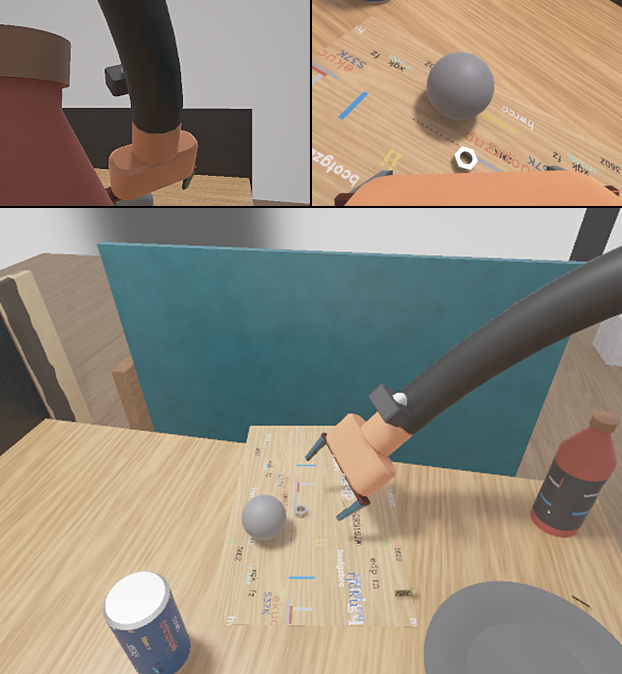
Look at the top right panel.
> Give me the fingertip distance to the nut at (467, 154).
Distance is 6.6 centimeters.
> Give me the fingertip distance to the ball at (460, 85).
Distance is 7.2 centimeters.
